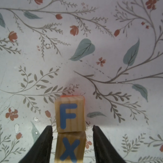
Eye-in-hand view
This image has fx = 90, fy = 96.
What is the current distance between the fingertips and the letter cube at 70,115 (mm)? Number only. 18
